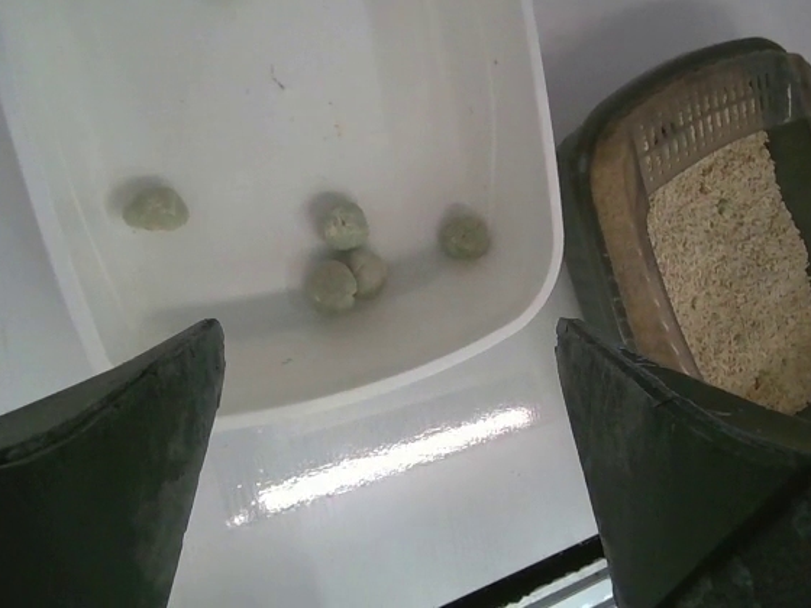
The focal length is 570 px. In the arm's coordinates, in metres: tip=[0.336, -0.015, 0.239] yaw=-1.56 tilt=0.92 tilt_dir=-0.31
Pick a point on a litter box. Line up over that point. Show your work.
Litter box: at (368, 71)
Spot straight below the gripper: (259, 285)
Gap right in the image ≈ 0.075 m
Gap up in the image ≈ 0.141 m
Image right, in the arm's axes = (cos(yaw), sin(yaw)) = (cos(-1.56), sin(-1.56)) = (0.011, -1.000)
Image up, in the arm's axes = (-sin(yaw), cos(yaw)) = (1.000, 0.011)
Move = gap right × image right + gap up × image up = 0.075 × (0.011, -1.000) + 0.141 × (1.000, 0.011) = (0.142, -0.073) m
Goal = tip + move = (0.336, -0.015) + (0.142, -0.073) = (0.478, -0.088) m
Length of the move = √(0.142² + (-0.073)²) = 0.160 m
Lined up to begin with (within 0.02 m)? 0.160 ≥ 0.02, so no
